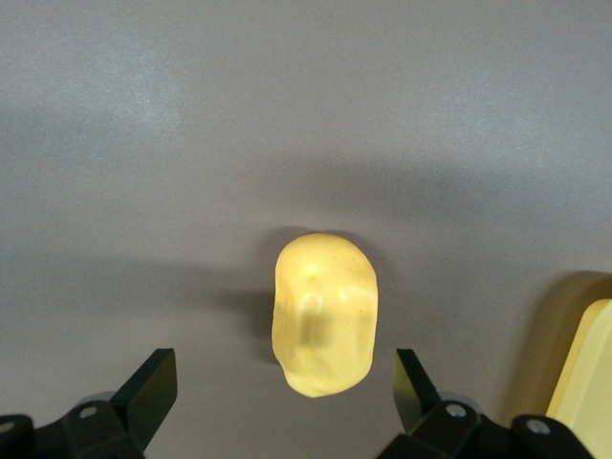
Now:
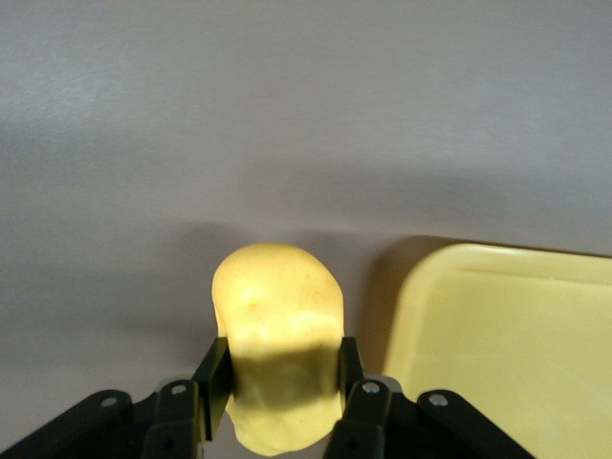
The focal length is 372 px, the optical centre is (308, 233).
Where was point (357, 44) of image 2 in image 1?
[580, 99]
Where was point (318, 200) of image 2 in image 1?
[522, 241]
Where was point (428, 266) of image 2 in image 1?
out of view
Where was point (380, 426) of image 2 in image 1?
on the gripper
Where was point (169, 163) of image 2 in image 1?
[394, 204]
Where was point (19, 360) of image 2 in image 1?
[231, 380]
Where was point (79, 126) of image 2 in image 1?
[318, 169]
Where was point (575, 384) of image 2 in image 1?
out of view
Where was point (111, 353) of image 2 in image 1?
hidden
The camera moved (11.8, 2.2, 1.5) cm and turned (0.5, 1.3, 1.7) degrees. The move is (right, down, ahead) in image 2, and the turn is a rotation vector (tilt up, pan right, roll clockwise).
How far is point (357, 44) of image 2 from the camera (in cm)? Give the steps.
Match in image 1: (580, 99)
Lens distortion: small
Corrected for the turn = (580, 99) rotated by (-0.5, -1.3, -1.7) degrees = (562, 97)
Parallax in x = 562 − 357 = 205 px
Pixels from centre = 562 − 308 = 254 px
Depth = (focal length × move right − pixels from centre × move ahead) / parallax = (372 × 11.8 − 254 × 1.5) / 205 = (4389.6 − 381) / 205 = 4008.6 / 205 = 19.6 cm
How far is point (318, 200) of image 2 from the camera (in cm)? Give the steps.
Match in image 1: (522, 241)
Lens distortion: small
Corrected for the turn = (522, 241) rotated by (-0.5, -1.3, -1.7) degrees = (511, 238)
Parallax in x = 511 − 318 = 193 px
Pixels from centre = 511 − 308 = 203 px
Depth = (focal length × move right − pixels from centre × move ahead) / parallax = (372 × 11.8 − 203 × 1.5) / 193 = (4389.6 − 304.5) / 193 = 4085.1 / 193 = 21.2 cm
